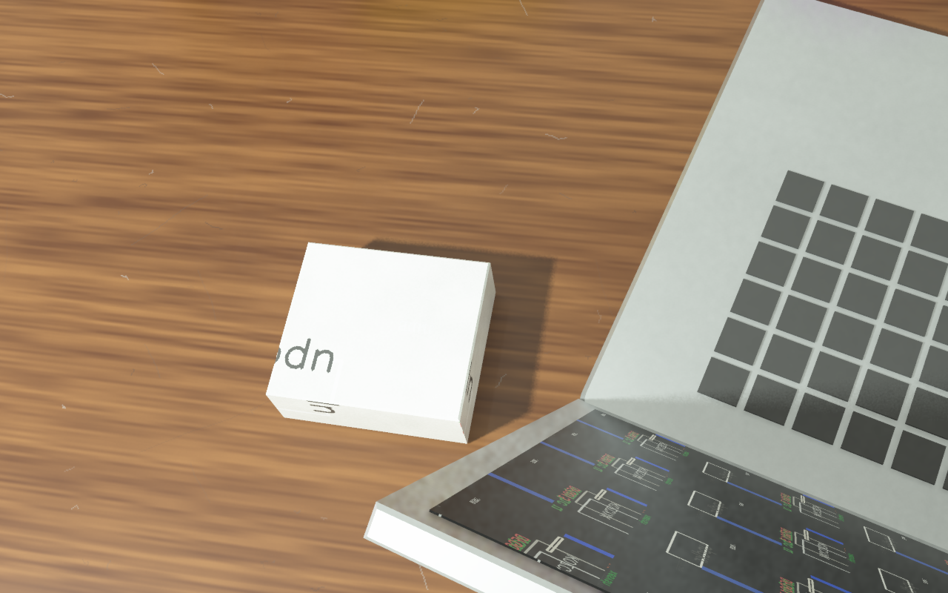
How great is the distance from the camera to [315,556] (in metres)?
0.40

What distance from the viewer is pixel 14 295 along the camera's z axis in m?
0.47

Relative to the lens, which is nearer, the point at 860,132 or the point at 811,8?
the point at 860,132

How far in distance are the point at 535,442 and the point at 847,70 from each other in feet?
0.86

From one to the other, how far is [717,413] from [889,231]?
0.360ft

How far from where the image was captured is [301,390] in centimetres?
40.4

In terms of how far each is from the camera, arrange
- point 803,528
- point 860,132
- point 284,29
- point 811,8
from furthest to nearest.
1. point 284,29
2. point 811,8
3. point 860,132
4. point 803,528

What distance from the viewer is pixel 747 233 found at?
0.43 metres

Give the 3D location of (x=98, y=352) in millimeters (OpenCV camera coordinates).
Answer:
(-166, 25, 453)

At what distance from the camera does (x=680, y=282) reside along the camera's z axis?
42.6 cm

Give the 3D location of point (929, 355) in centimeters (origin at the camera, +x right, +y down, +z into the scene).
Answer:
(17.8, 2.3, 40.1)

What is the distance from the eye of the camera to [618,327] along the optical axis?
1.379ft

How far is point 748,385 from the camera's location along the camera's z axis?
0.40 metres

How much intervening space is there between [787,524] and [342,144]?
0.28 m

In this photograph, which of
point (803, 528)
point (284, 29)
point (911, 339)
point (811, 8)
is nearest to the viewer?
point (803, 528)

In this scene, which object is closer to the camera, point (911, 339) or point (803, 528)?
point (803, 528)

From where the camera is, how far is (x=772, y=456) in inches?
15.38

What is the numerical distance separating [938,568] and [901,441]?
0.220 feet

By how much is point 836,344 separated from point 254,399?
240 millimetres

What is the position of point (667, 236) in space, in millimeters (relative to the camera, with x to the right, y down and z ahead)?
(83, -26, 436)

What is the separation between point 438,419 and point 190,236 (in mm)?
161

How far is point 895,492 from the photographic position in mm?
380

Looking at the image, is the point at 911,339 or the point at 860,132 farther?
the point at 860,132
